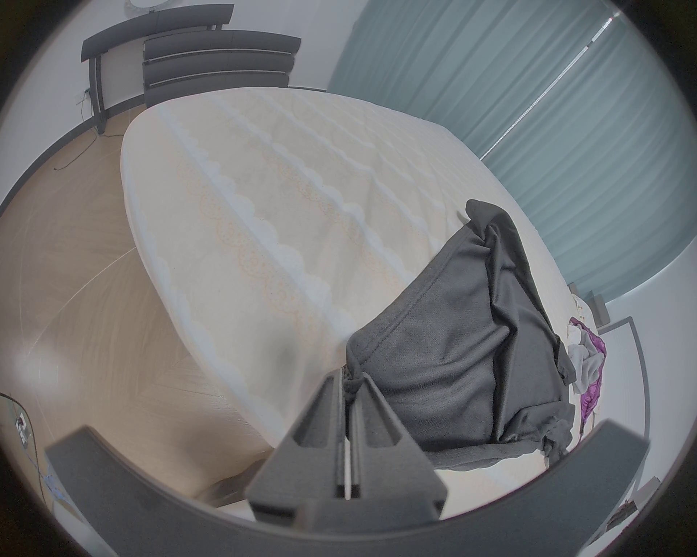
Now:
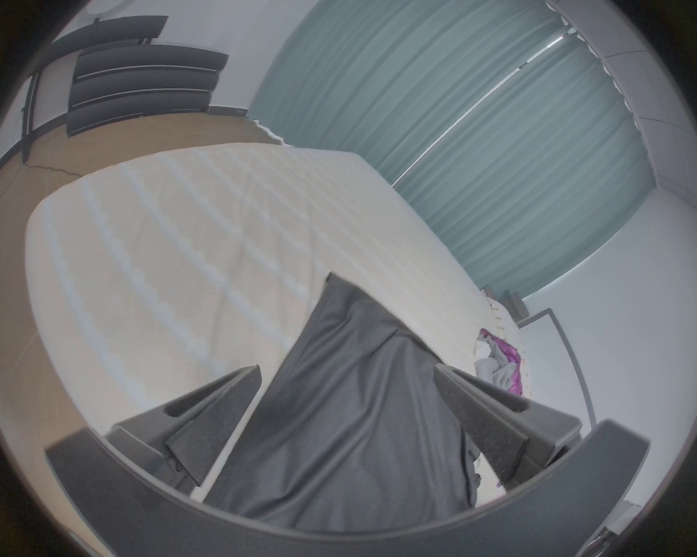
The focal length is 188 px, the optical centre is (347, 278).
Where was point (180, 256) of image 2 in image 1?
[322, 145]
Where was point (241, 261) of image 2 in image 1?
[380, 164]
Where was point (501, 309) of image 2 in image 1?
[585, 308]
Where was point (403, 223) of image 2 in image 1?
[498, 193]
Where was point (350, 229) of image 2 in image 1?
[459, 178]
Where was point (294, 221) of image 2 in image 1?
[414, 155]
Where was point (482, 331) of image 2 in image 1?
[573, 319]
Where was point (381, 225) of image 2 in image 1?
[482, 186]
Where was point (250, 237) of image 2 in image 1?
[382, 152]
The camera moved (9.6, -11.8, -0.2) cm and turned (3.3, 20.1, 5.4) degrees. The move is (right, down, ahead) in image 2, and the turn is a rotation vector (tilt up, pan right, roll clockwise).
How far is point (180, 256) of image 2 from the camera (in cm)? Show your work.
Same point in image 1: (322, 145)
Lens distortion: too large to triangulate
Estimated depth ≈ 18.5 cm
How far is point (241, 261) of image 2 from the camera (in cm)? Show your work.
Same point in image 1: (380, 164)
Lens distortion: too large to triangulate
Estimated depth ≈ 24.3 cm
